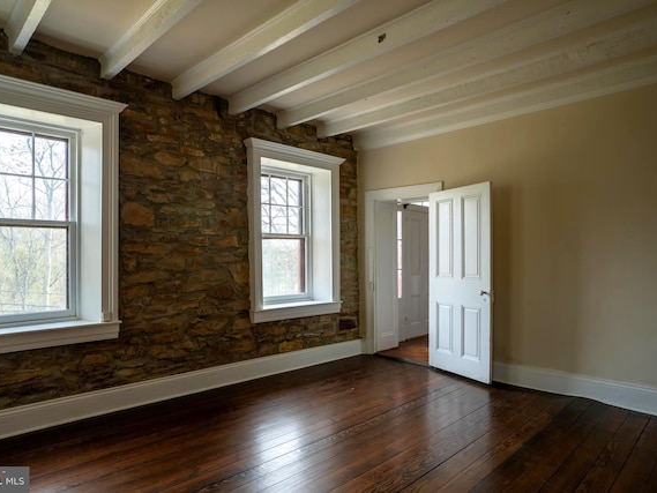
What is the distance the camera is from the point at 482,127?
4.42 m

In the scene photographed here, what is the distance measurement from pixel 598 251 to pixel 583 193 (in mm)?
531

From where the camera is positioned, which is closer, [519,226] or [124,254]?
[124,254]

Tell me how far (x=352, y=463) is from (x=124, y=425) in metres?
1.78

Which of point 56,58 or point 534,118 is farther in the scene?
point 534,118

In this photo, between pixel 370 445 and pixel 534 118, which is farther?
pixel 534 118

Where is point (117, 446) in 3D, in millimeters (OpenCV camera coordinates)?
(-1441, 1362, 2784)

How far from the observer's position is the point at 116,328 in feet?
10.9

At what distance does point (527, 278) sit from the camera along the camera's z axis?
4.12m

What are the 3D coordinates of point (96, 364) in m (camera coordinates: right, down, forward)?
(-1.87, 0.95, 3.28)

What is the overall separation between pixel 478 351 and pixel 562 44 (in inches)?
110

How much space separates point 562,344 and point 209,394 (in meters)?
3.32

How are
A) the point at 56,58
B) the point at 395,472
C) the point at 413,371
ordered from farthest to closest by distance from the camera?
the point at 413,371, the point at 56,58, the point at 395,472

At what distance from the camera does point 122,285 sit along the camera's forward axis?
3.41 m

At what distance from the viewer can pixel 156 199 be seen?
3640mm

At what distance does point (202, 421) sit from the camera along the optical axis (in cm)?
320

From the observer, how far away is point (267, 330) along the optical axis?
4.47 metres

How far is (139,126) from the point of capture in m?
3.55

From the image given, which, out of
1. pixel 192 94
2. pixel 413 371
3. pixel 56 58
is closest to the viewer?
pixel 56 58

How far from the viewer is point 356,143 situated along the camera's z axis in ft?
18.1

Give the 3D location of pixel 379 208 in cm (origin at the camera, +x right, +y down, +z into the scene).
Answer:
(67, -50, 547)

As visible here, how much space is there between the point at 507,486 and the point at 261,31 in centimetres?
325

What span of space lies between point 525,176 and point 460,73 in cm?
129
